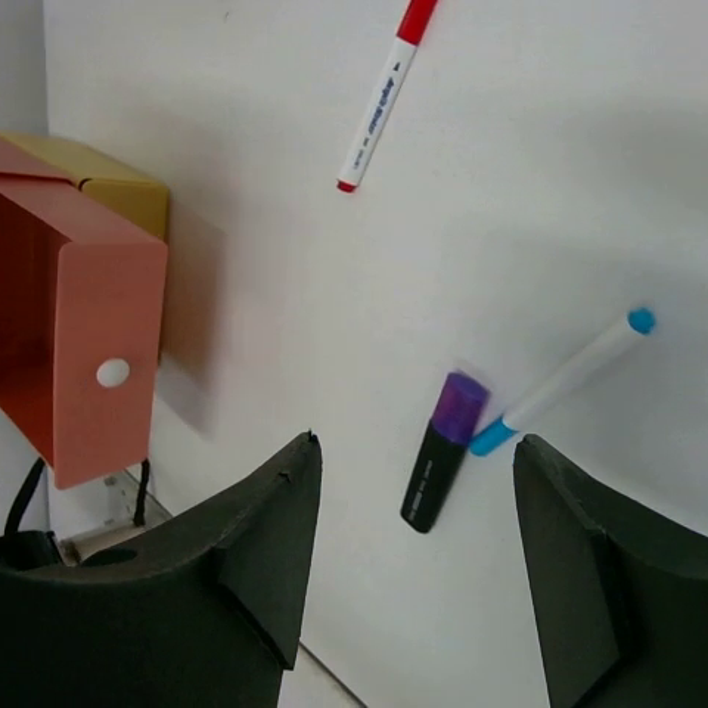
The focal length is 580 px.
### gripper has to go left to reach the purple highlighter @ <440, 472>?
no

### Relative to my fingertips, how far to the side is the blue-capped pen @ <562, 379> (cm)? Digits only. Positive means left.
-7.0

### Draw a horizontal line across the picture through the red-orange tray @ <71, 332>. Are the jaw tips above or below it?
below

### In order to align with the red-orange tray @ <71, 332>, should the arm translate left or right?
left

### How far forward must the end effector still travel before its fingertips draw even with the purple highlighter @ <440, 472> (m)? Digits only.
0.089

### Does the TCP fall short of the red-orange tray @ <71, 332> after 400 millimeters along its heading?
no

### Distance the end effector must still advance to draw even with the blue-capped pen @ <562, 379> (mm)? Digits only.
98

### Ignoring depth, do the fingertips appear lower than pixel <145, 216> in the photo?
yes

